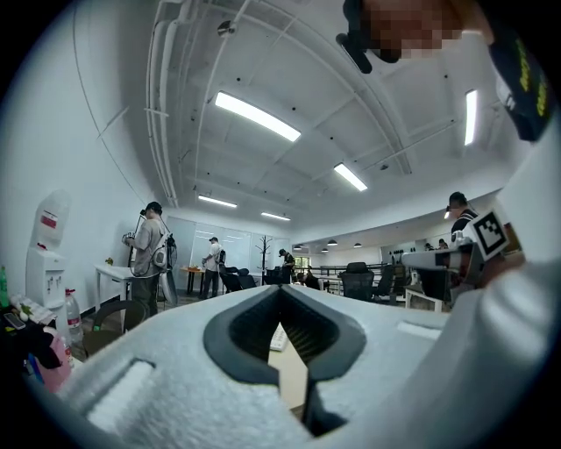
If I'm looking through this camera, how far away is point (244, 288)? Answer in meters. 2.01
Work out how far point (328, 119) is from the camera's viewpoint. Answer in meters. 2.12
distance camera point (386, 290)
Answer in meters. 2.52
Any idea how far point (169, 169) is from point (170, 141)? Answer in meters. 0.91
